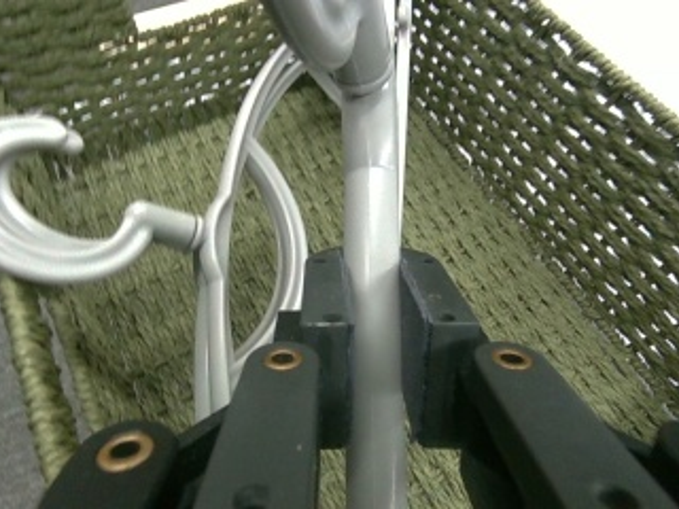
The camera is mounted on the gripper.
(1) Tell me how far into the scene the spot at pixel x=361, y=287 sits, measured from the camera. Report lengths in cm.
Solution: Approximately 9.8 centimetres
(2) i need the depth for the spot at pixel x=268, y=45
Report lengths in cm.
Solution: Approximately 31.7 centimetres
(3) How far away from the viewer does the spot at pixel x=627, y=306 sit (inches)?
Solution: Approximately 9.9 inches
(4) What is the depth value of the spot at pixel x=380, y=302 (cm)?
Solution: Approximately 9.7 centimetres
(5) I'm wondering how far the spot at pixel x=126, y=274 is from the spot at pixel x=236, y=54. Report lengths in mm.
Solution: Approximately 162 millimetres
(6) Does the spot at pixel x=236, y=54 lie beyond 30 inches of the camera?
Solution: No
